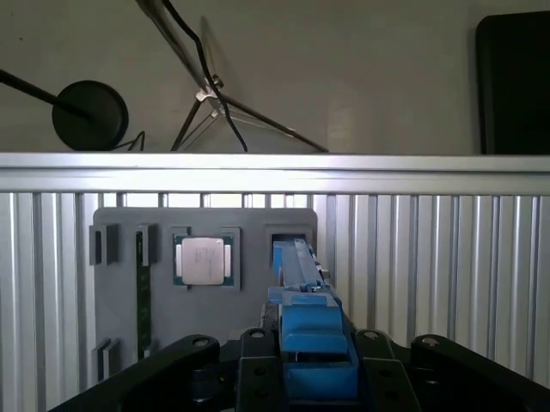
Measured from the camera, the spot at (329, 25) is 1.178 m away.
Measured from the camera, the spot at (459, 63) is 1.193 m away.
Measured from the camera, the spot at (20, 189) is 0.319 m away.
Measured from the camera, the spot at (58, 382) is 0.321 m away.
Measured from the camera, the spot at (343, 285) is 0.327 m away.
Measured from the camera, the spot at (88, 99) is 1.111 m away.
